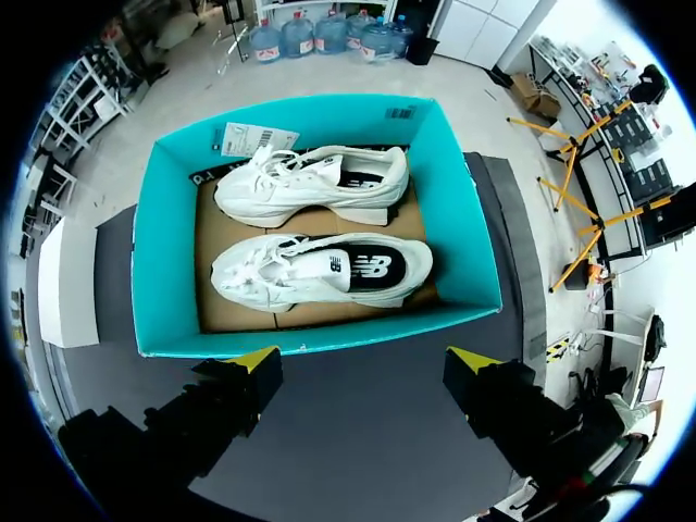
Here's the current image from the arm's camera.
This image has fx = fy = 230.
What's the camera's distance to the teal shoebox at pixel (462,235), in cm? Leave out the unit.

25.8

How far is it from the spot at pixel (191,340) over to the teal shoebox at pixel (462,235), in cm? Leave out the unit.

37.1

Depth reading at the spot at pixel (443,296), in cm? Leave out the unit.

32.7

